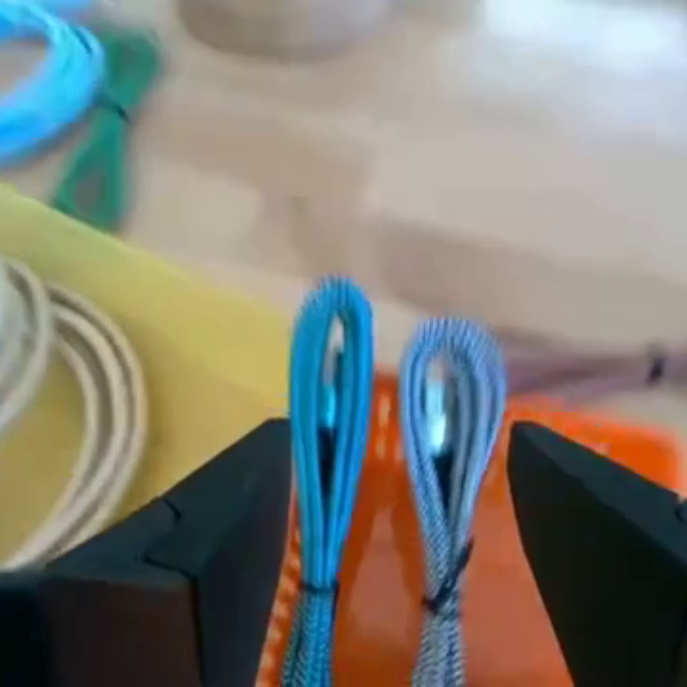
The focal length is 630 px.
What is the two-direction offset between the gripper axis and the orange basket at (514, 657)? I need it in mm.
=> It's 33 mm right and 82 mm down in the gripper's frame.
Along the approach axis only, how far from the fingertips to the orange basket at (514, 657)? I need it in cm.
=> About 3.1 cm along the axis.
